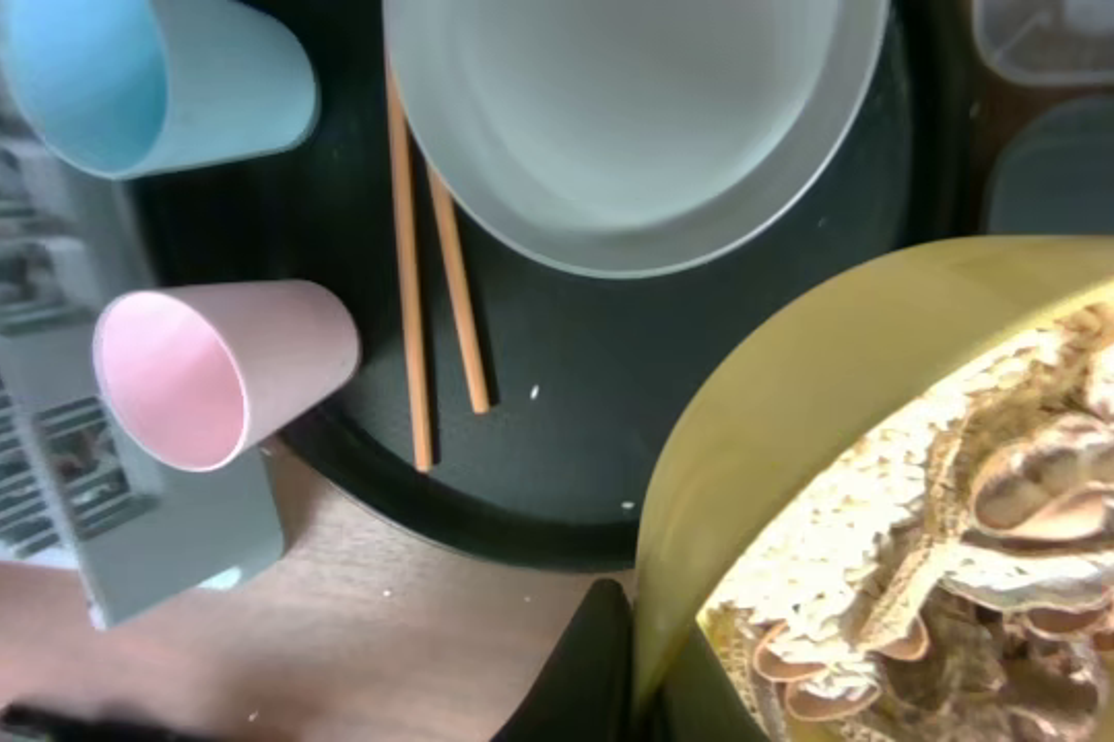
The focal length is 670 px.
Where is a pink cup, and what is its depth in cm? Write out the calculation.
Pixel: (197, 372)
Edges: (219, 285), (236, 454)
Span in pixels = sqrt((236 - 219)**2 + (454 - 285)**2) = 170 px
Actual span ~ 6.9 cm
Depth = focal length * actual span / span in pixels = 670 * 6.9 / 170 = 27.2 cm
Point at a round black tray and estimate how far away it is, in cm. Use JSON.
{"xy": [605, 349], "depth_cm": 29.9}
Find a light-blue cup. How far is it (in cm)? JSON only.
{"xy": [141, 102], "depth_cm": 26.3}
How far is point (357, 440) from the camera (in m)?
0.354
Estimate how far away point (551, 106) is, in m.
0.273
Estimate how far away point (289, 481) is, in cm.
38.5
